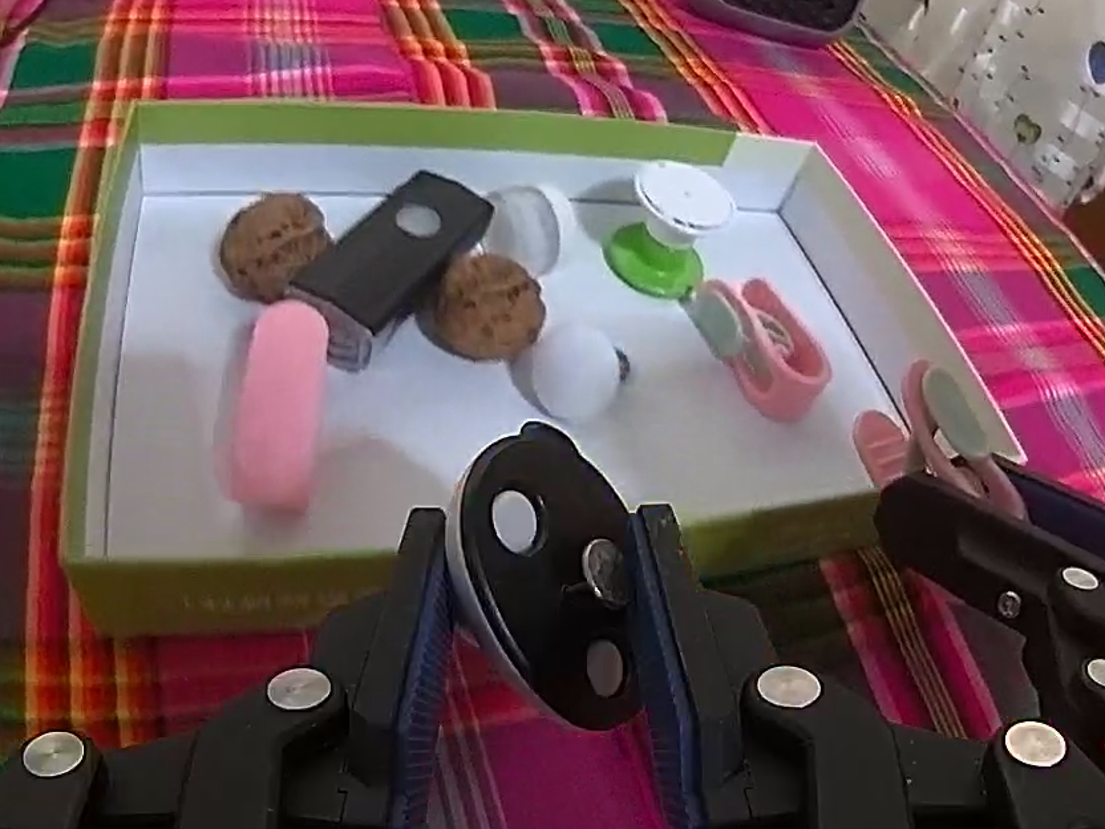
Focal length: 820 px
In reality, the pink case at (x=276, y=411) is 2 cm wide.
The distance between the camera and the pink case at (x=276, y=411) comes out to 17 cm.
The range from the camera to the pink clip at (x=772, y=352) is 23 cm.
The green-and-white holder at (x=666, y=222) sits 24 cm from the camera.
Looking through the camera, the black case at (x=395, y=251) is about 21 cm away.
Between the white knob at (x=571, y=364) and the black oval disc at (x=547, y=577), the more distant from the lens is the white knob.
